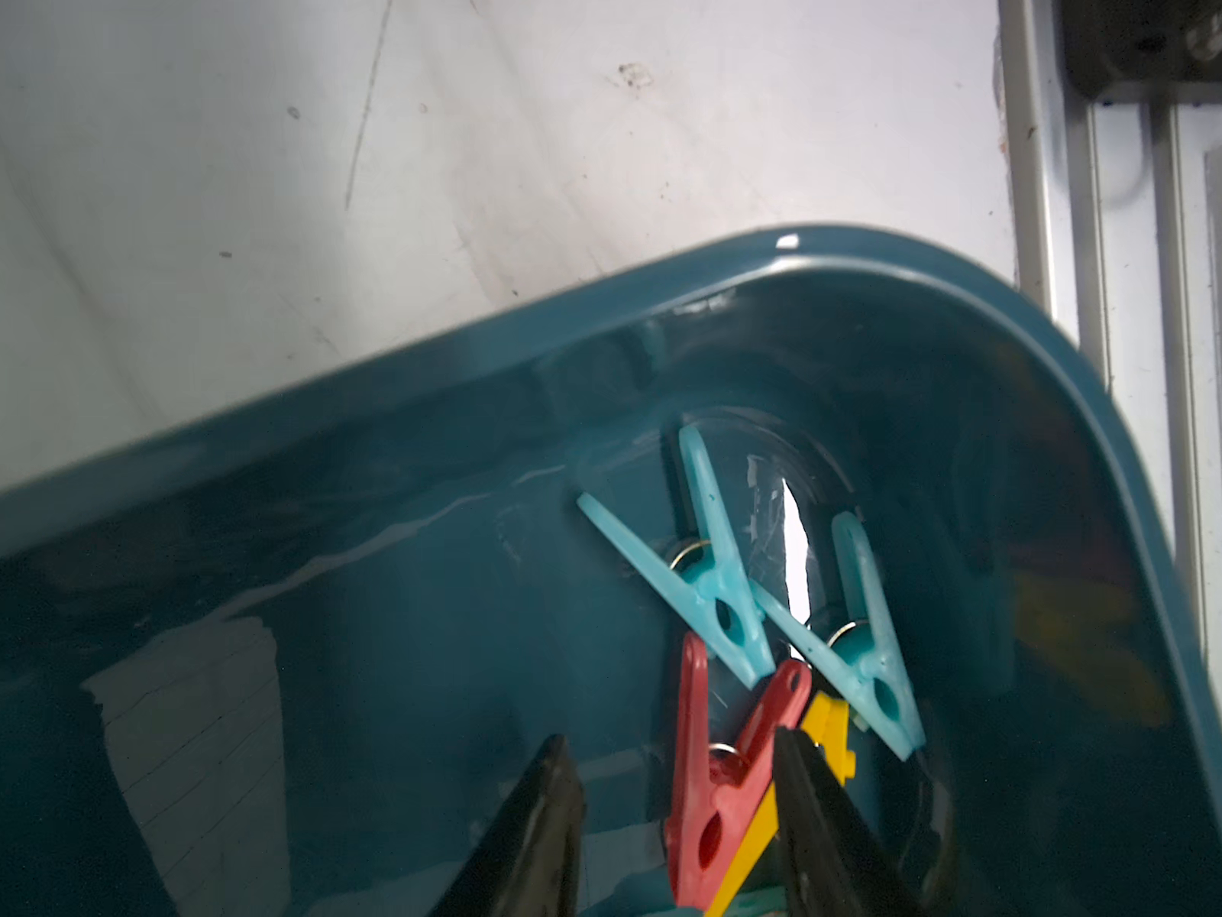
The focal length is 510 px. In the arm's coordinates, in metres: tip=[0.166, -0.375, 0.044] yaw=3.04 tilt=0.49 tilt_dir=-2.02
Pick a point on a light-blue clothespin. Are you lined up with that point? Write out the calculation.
Light-blue clothespin: pixel (714, 581)
Spot straight below the gripper: (644, 688)
Offset right in the picture ≈ 0.013 m
Offset up in the picture ≈ 0.025 m
Picture right, in the arm's axes = (cos(yaw), sin(yaw)) = (cos(3.04), sin(3.04)) = (-0.995, 0.101)
Picture up, in the arm's axes = (-sin(yaw), cos(yaw)) = (-0.101, -0.995)
Move = offset right * picture right + offset up * picture up = 0.013 * (-0.995, 0.101) + 0.025 * (-0.101, -0.995) = (-0.015, -0.024) m
Goal = tip + move = (0.166, -0.375) + (-0.015, -0.024) = (0.151, -0.399) m
Distance to move = sqrt((-0.015)^2 + (-0.024)^2) = 0.028 m
Lined up (within 0.02 m)? 0.028 >= 0.02, so no
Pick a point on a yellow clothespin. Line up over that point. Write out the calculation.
Yellow clothespin: pixel (826, 717)
Spot straight below the gripper: (644, 688)
Offset right in the picture ≈ 0.042 m
Offset up in the picture ≈ -0.006 m
Picture right, in the arm's axes = (cos(yaw), sin(yaw)) = (cos(3.04), sin(3.04)) = (-0.995, 0.101)
Picture up, in the arm's axes = (-sin(yaw), cos(yaw)) = (-0.101, -0.995)
Move = offset right * picture right + offset up * picture up = 0.042 * (-0.995, 0.101) + (-0.006) * (-0.101, -0.995) = (-0.041, 0.010) m
Goal = tip + move = (0.166, -0.375) + (-0.041, 0.010) = (0.125, -0.365) m
Distance to move = sqrt((-0.041)^2 + 0.010^2) = 0.042 m
Lined up already (within 0.02 m)? 0.042 >= 0.02, so no
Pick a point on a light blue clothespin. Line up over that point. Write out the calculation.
Light blue clothespin: pixel (862, 670)
Spot straight below the gripper: (644, 688)
Offset right in the picture ≈ 0.048 m
Offset up in the picture ≈ 0.006 m
Picture right, in the arm's axes = (cos(yaw), sin(yaw)) = (cos(3.04), sin(3.04)) = (-0.995, 0.101)
Picture up, in the arm's axes = (-sin(yaw), cos(yaw)) = (-0.101, -0.995)
Move = offset right * picture right + offset up * picture up = 0.048 * (-0.995, 0.101) + 0.006 * (-0.101, -0.995) = (-0.048, -0.001) m
Goal = tip + move = (0.166, -0.375) + (-0.048, -0.001) = (0.118, -0.376) m
Distance to move = sqrt((-0.048)^2 + (-0.001)^2) = 0.048 m
Lined up already (within 0.02 m)? 0.048 >= 0.02, so no
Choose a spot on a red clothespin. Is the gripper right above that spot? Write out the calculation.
Red clothespin: pixel (719, 785)
Spot straight below the gripper: (644, 688)
Offset right in the picture ≈ 0.015 m
Offset up in the picture ≈ -0.018 m
Picture right, in the arm's axes = (cos(yaw), sin(yaw)) = (cos(3.04), sin(3.04)) = (-0.995, 0.101)
Picture up, in the arm's axes = (-sin(yaw), cos(yaw)) = (-0.101, -0.995)
Move = offset right * picture right + offset up * picture up = 0.015 * (-0.995, 0.101) + (-0.018) * (-0.101, -0.995) = (-0.013, 0.019) m
Goal = tip + move = (0.166, -0.375) + (-0.013, 0.019) = (0.153, -0.356) m
Distance to move = sqrt((-0.013)^2 + 0.019^2) = 0.023 m
Lined up (within 0.02 m)? 0.023 >= 0.02, so no
